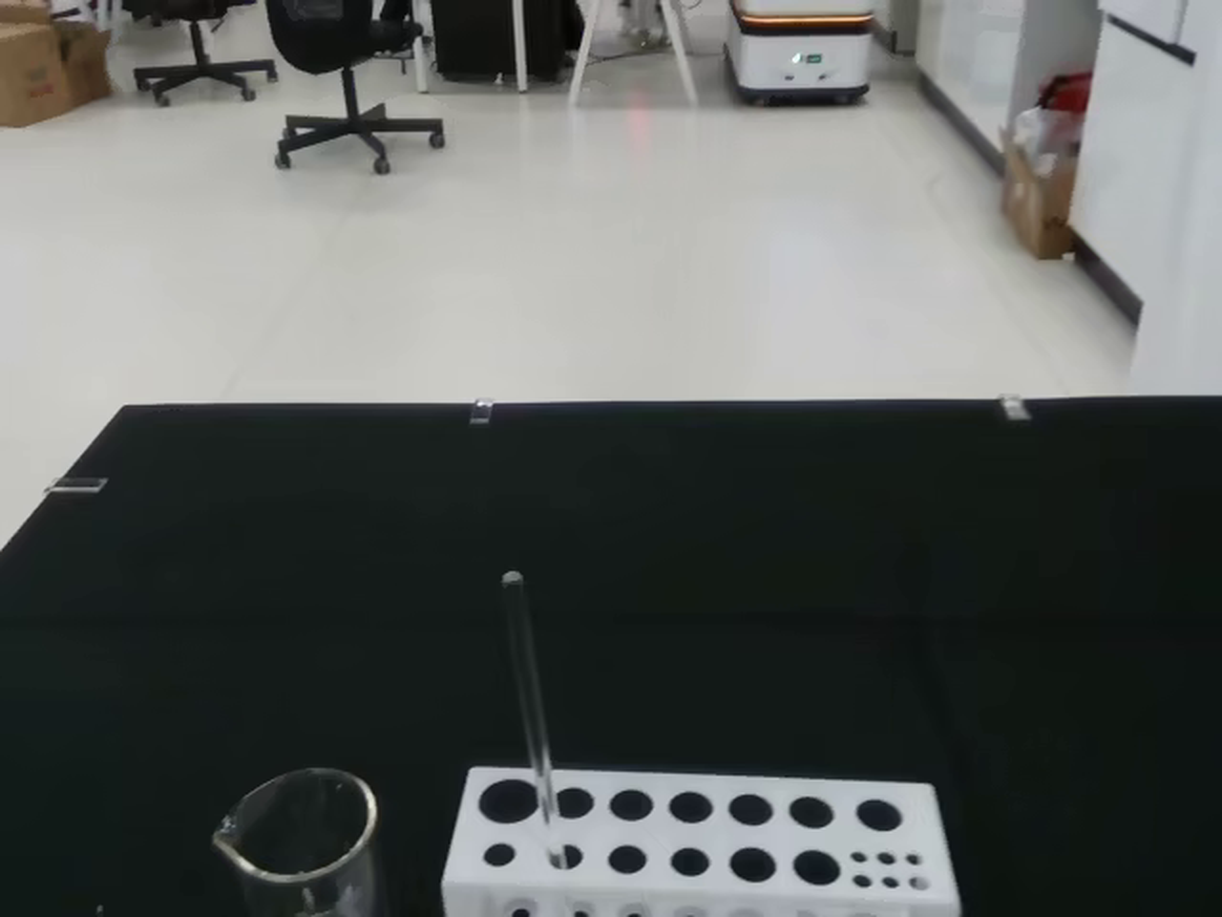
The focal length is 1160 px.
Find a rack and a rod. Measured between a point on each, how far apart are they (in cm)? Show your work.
Rack: pixel (699, 849), depth: about 53.6 cm
Rod: pixel (529, 711), depth: about 49.2 cm
Gap across the image: about 10.4 cm
Depth gap = 53.6 - 49.2 = 4.4 cm
Straight-line distance = sqrt(gap across the image^2 + depth gap^2) = sqrt(10.4^2 + 4.4^2) = 11.3 cm
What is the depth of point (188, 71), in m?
4.517
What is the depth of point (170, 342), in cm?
272.9
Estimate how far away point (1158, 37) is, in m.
2.525
